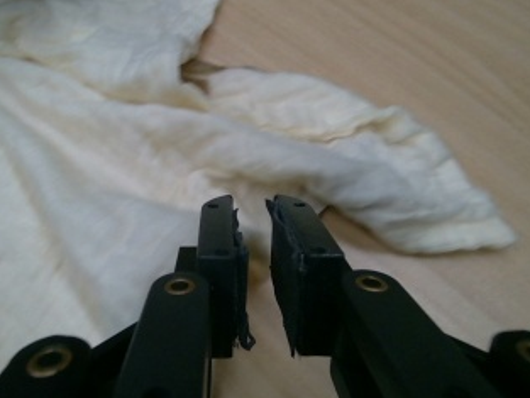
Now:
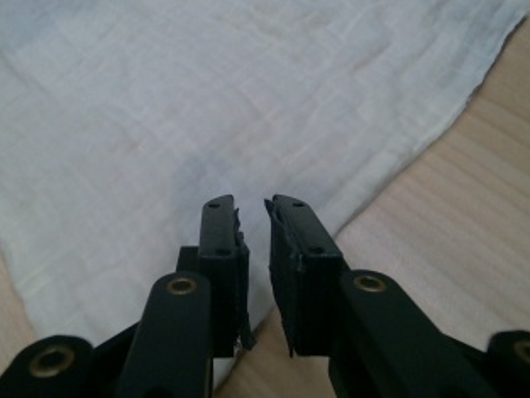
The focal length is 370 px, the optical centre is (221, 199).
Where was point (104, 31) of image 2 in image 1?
[18, 155]
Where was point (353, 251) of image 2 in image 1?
out of view
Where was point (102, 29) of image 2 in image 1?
[17, 152]
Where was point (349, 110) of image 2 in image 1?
hidden
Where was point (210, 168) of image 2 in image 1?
hidden
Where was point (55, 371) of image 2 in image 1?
on the gripper
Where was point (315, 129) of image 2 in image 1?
hidden
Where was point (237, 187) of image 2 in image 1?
hidden
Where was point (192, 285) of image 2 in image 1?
on the gripper
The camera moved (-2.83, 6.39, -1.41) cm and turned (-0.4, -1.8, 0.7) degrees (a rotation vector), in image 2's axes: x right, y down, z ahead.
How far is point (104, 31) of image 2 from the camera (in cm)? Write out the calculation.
Same point in image 1: (18, 155)
Lens distortion: small
Without the rotation = (18, 155) rotated by (0.4, 1.8, -0.7) degrees = (32, 156)
Shift in y = 156 - 31 = 125 px
Pixels from centre = 156 - 199 = -43 px
Depth = (focal length × move down - pixels from centre × move ahead) / shift = (370 × 6.39 - (-43) × (-1.41)) / 125 = (2364.3 - 60.63) / 125 = 2303.67 / 125 = 18.4 cm
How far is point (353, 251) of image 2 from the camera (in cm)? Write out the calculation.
Same point in image 1: out of view, so can't triangulate
Depth by eye ≈ 12.7 cm
